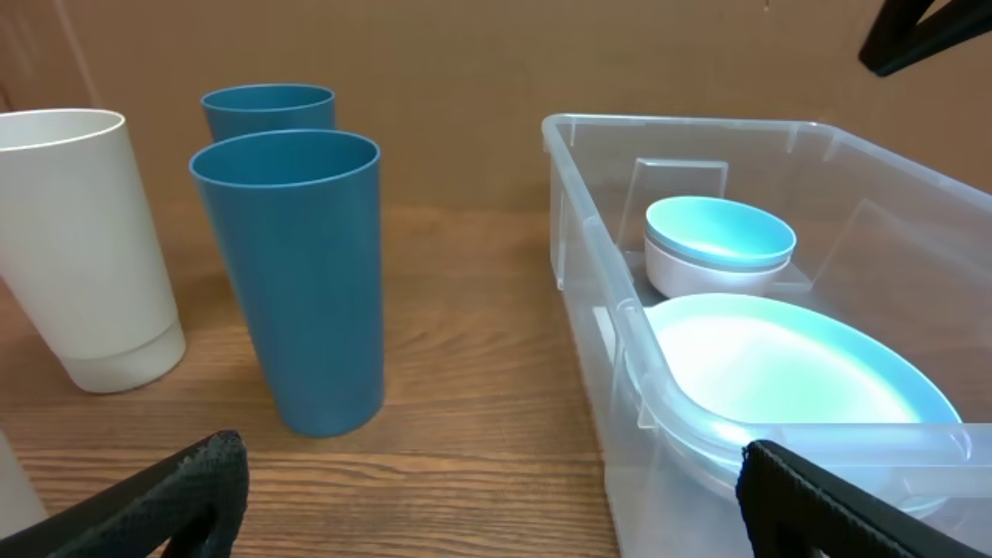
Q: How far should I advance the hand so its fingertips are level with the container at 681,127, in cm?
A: 37.5 centimeters
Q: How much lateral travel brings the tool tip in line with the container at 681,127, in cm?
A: right: 15.7 centimeters
